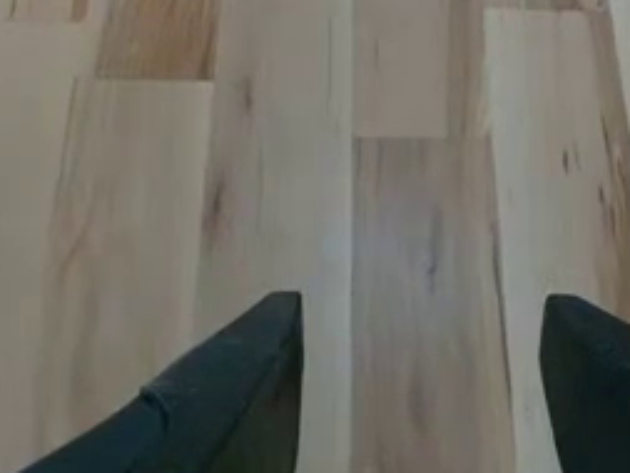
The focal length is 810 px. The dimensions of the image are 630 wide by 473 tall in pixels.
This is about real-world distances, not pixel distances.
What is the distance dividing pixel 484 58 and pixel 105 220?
128mm

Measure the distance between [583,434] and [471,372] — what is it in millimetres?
133

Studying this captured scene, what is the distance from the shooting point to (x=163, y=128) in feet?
0.818

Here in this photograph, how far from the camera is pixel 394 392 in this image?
0.724 feet

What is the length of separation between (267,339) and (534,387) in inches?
5.90

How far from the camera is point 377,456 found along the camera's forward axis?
0.705 ft

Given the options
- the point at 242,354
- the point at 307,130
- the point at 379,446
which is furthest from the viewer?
the point at 307,130

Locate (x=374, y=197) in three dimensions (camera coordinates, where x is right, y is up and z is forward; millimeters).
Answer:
(18, 12, 240)

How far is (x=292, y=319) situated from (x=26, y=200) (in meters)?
0.167

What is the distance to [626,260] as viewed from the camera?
0.762ft

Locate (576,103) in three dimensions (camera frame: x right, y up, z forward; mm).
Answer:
(84, 42, 251)

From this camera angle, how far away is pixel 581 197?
240 millimetres

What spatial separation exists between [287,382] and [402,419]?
0.447ft

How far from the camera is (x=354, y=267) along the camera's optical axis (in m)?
0.233

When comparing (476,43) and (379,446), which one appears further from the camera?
(476,43)

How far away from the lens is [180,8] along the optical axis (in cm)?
26.5

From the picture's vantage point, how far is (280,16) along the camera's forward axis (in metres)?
0.264

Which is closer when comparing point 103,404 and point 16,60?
point 103,404

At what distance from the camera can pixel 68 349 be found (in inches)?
8.89

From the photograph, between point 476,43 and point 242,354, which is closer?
point 242,354

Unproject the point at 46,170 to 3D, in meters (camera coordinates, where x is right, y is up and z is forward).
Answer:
(-0.080, 0.020, 0.245)

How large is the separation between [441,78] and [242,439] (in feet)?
0.662

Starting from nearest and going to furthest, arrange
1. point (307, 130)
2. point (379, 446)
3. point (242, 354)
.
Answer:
point (242, 354) → point (379, 446) → point (307, 130)
